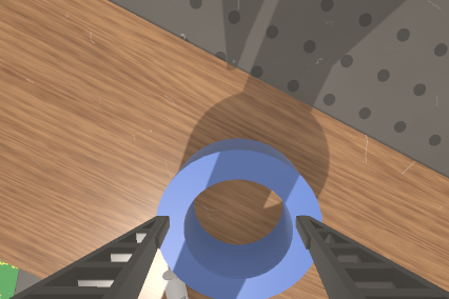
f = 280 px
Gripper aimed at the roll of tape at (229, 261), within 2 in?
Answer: no
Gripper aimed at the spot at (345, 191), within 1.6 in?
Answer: no
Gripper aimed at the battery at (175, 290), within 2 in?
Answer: no
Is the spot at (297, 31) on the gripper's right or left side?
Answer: right
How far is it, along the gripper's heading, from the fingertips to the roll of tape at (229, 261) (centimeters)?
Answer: 7.3
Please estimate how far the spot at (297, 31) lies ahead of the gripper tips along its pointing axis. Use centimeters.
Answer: 10.3
